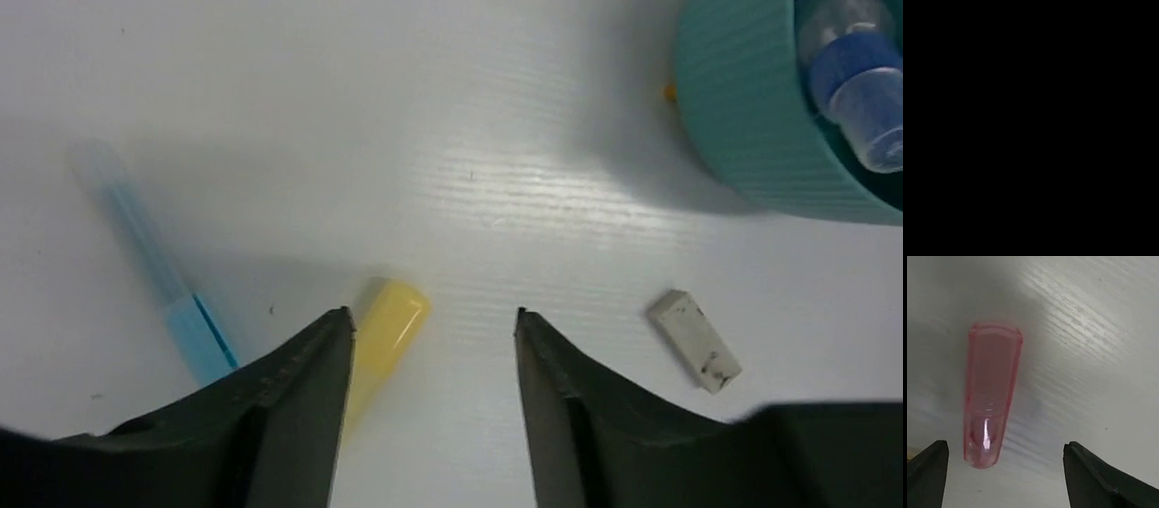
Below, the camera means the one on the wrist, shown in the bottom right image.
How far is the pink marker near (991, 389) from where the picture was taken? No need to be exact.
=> 0.16 m
